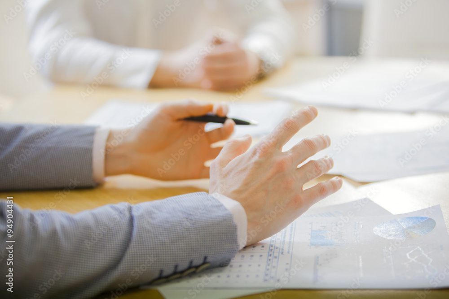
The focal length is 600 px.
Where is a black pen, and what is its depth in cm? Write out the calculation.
Location: (218, 119)
Edges: (184, 119), (257, 122)
Size in pixels = √((257 − 184)² + (122 − 119)²) = 73 px
Real size ≈ 12.9 cm
Distance from the camera = focal length × real size ÷ size in pixels = 600 × 12.9 ÷ 73 = 106.0 cm
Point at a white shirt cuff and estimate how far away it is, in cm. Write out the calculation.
Location: (236, 217)
Edges: (222, 194), (246, 244)
Size in pixels = √((246 − 222)² + (244 − 194)²) = 55 px
Real size ≈ 7.7 cm
Distance from the camera = focal length × real size ÷ size in pixels = 600 × 7.7 ÷ 55 = 84.0 cm
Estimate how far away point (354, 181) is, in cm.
102.2
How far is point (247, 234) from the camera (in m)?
0.844
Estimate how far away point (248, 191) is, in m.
0.859
